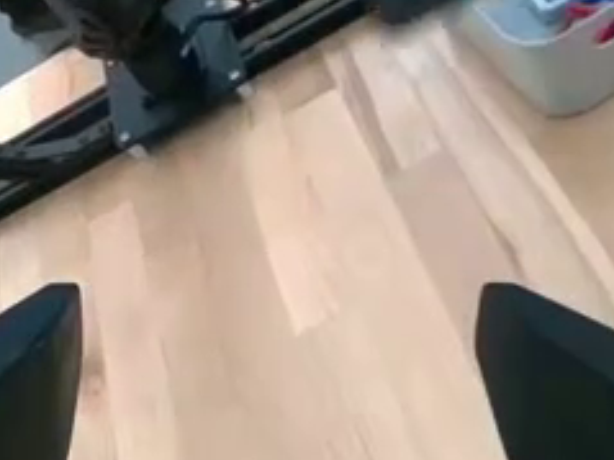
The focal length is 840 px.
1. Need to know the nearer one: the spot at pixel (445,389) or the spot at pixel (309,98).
The spot at pixel (445,389)
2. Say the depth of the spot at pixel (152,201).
66.3 centimetres
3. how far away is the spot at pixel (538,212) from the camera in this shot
52.1 centimetres
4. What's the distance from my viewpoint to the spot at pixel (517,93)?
57.5 centimetres
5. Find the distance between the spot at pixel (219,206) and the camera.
63.1 centimetres
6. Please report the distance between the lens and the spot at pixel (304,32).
68.2 centimetres
